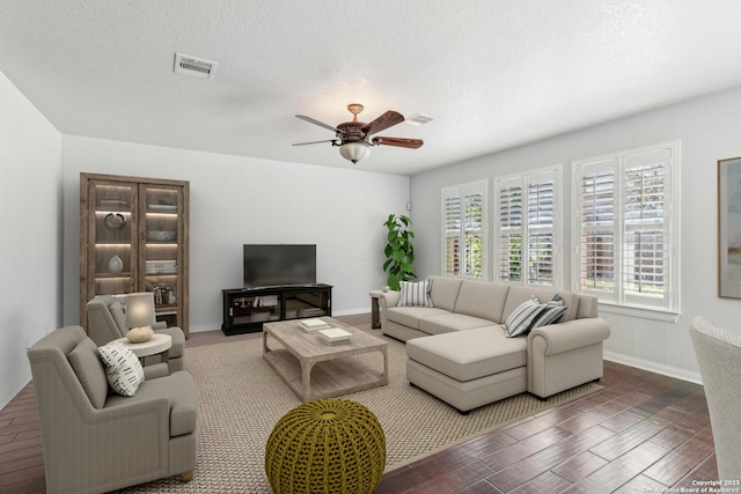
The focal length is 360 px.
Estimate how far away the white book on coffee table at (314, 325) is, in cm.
397.9
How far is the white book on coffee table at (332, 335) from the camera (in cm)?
348.6
